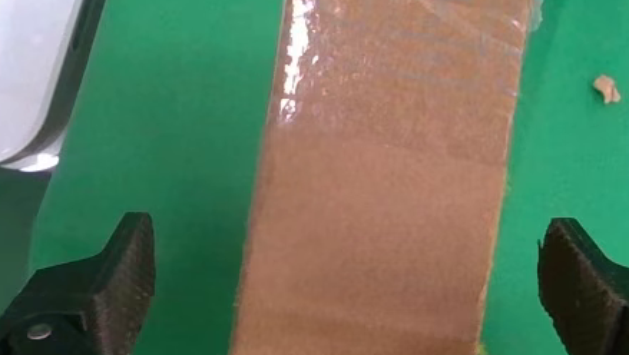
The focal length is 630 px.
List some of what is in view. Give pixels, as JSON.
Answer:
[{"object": "box", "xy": [389, 136]}]

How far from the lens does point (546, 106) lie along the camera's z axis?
381 mm

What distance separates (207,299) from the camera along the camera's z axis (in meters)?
0.38

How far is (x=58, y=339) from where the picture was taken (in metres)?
0.10

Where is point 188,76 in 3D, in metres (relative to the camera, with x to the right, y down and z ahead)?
(-0.080, -0.064, 0.398)

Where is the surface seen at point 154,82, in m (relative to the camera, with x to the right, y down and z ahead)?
(-0.103, -0.061, 0.400)

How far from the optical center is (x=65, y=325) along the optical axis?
0.334ft

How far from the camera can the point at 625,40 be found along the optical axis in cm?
38.1

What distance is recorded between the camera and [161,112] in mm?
398

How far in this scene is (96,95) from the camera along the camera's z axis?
1.323 feet

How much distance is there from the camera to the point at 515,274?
1.225 feet
